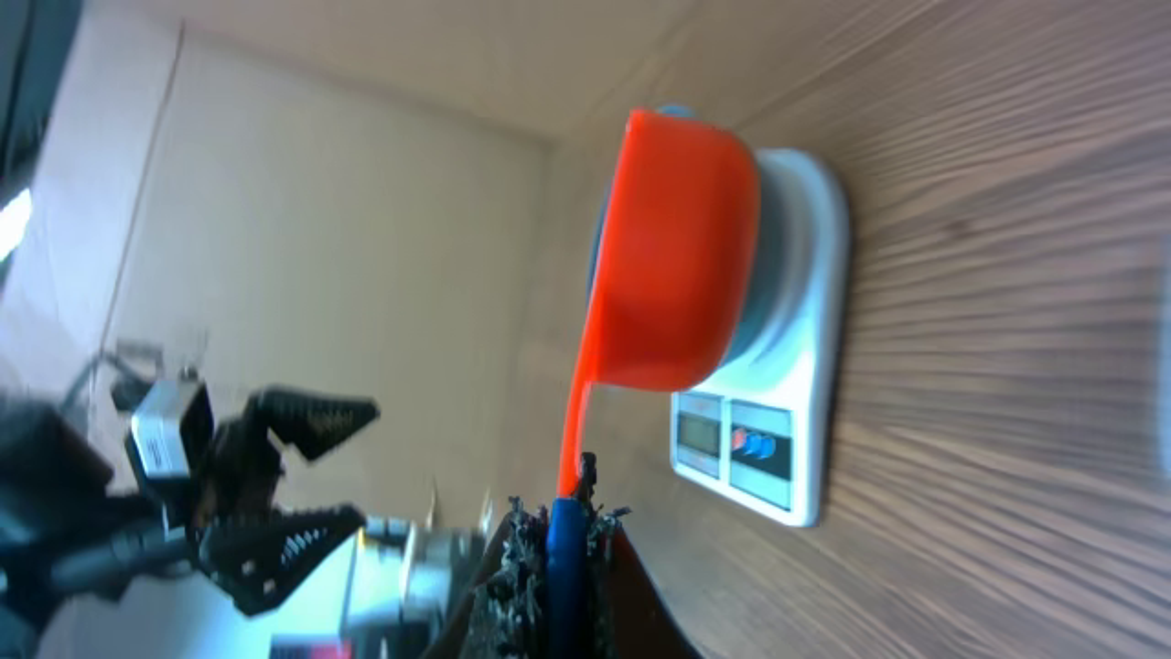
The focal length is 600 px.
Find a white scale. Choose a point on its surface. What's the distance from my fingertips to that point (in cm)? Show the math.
Where the fingertips would meet: pixel (579, 545), depth ~ 9.5 cm
White scale: pixel (751, 420), depth ~ 35.6 cm
Ahead = object depth - fingertip depth = 35.6 - 9.5 = 26.1 cm
Right of the fingertips ~ 10.2 cm
Down from the fingertips ~ 2.1 cm
Distance = sqrt(ahead**2 + right**2 + down**2) = sqrt(26.1**2 + 10.2**2 + 2.1**2) = 28.1 cm
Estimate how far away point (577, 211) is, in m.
0.905
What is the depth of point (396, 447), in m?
1.114
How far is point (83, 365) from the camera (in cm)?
92.7
